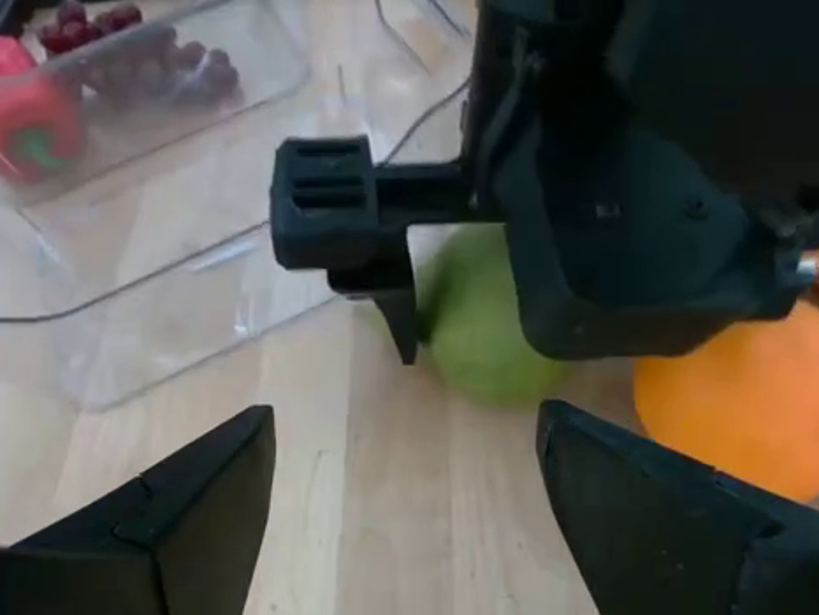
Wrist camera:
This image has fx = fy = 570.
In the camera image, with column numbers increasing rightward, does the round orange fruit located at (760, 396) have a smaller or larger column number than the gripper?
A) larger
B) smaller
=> A
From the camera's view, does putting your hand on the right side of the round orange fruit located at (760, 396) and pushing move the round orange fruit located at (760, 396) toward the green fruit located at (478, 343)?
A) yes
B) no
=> A
